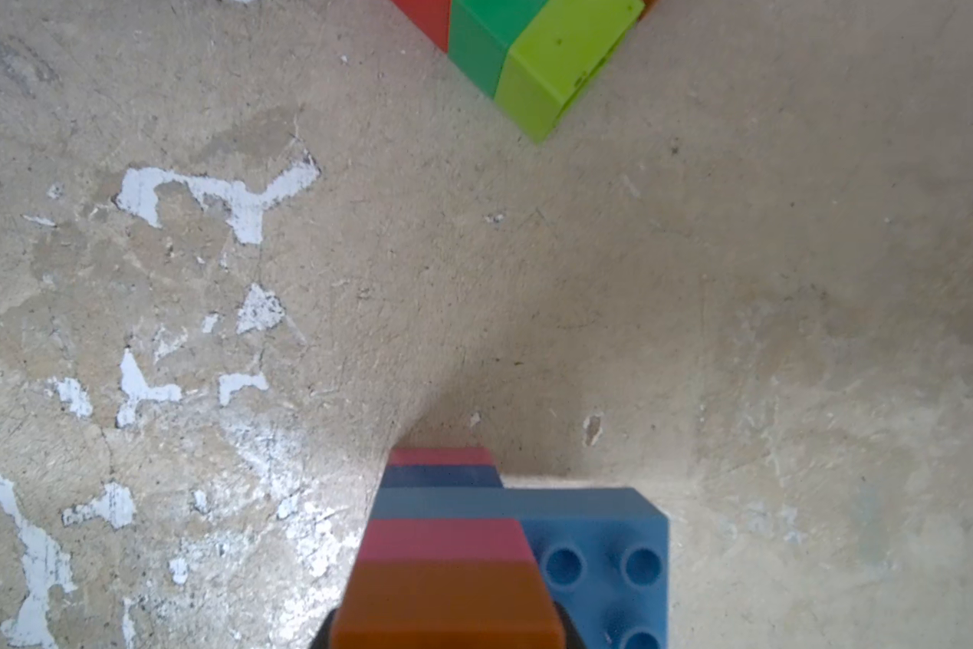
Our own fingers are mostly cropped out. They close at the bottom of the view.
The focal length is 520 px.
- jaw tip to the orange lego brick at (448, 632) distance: 2.9cm
